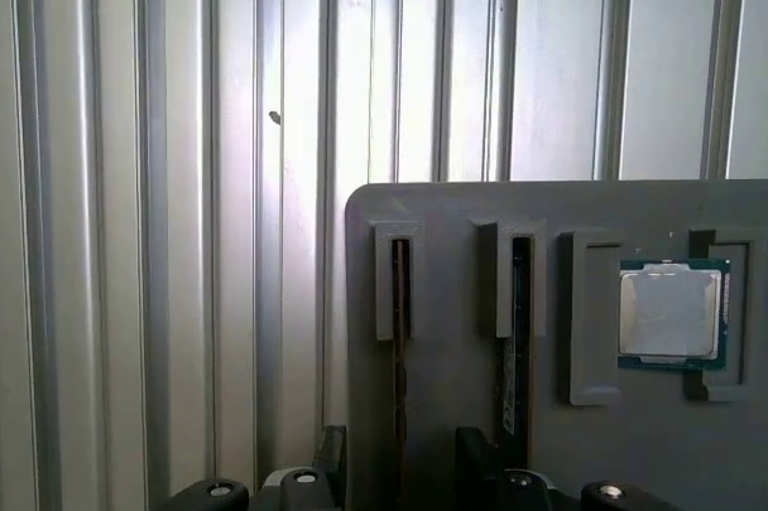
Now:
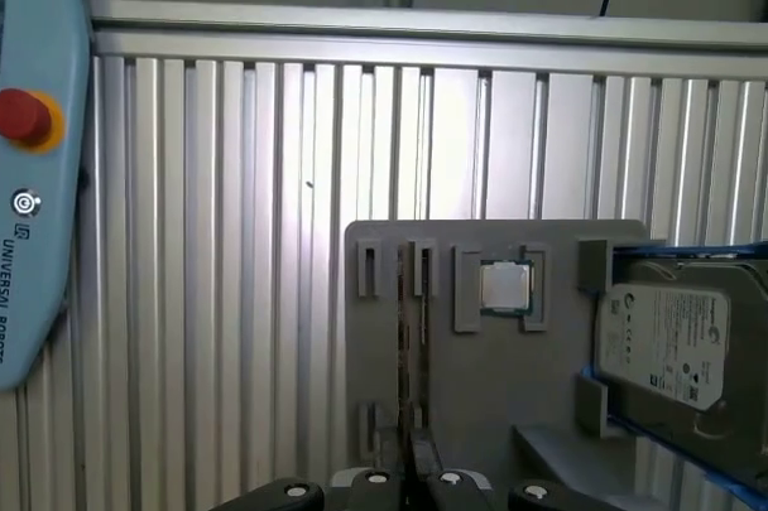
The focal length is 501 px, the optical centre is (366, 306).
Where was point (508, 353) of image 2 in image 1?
[664, 440]
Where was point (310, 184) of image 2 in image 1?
[276, 116]
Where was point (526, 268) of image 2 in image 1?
[715, 275]
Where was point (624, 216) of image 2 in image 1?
out of view
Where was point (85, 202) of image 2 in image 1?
out of view
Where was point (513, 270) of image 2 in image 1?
[687, 280]
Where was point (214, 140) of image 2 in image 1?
[82, 25]
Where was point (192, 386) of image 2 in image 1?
[58, 508]
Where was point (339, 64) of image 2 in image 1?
out of view
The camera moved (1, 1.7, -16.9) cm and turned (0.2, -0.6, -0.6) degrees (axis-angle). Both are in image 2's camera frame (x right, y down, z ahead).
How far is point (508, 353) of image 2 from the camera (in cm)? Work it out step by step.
Match in image 1: (664, 440)
Lens distortion: small
Without the rotation = (664, 440) rotated by (-0.2, 0.6, 0.6) degrees = (670, 446)
Shift in x = 670 − 508 = 162 px
Pixels from centre = 670 − 366 = 304 px
Depth = (focal length × move right − pixels from centre × move ahead) / shift = (501 × 1 − 304 × (-16.9)) / 162 = (501 − (-5137.6)) / 162 = 5638.6 / 162 = 34.8 cm
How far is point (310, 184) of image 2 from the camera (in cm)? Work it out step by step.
Match in image 1: (276, 116)
Lens distortion: small
Without the rotation = (276, 116) rotated by (-0.2, 0.6, 0.6) degrees = (283, 117)
Shift in y = 117 − 184 = -67 px
Pixels from centre = 117 − 306 = -189 px
Depth = (focal length × move down − pixels from centre × move ahead) / shift = (501 × 1.7 − (-189) × (-16.9)) / (-67) = (851.7 − 3194.1) / (-67) = -2342.4 / (-67) = 35.0 cm
